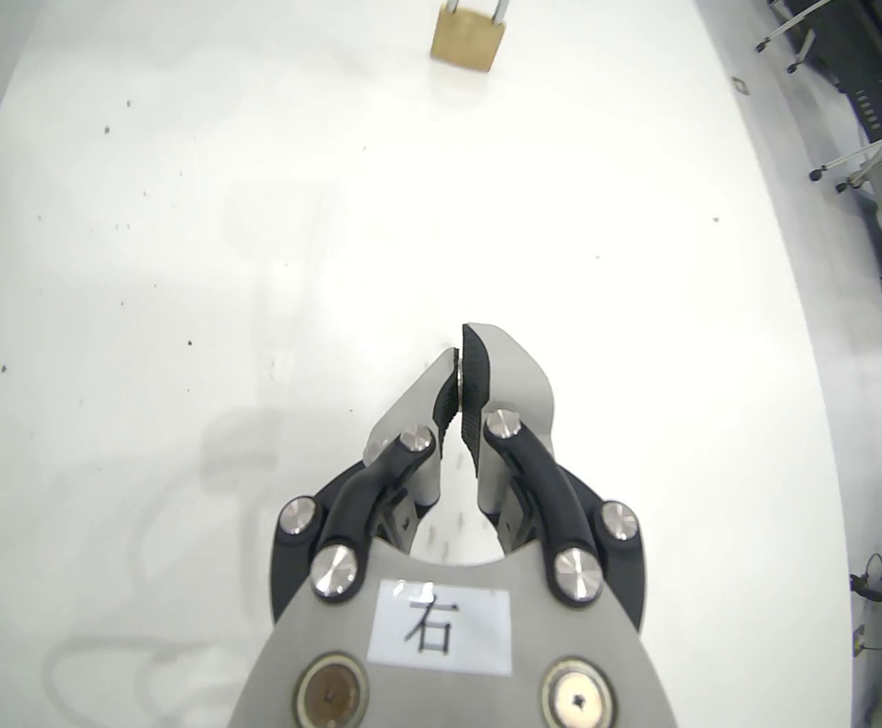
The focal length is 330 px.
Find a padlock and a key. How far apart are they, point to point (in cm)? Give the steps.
Padlock: pixel (468, 36), depth: about 21.3 cm
Key: pixel (458, 375), depth: about 11.4 cm
Difference across the image: about 21.6 cm
Depth difference = 21.3 - 11.4 = 9.9 cm
Straight-line distance = sqrt(difference across the image^2 + depth difference^2) = sqrt(21.6^2 + 9.9^2) = 23.8 cm
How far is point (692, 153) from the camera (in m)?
0.257
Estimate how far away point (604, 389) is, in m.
0.194
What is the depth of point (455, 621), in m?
0.050
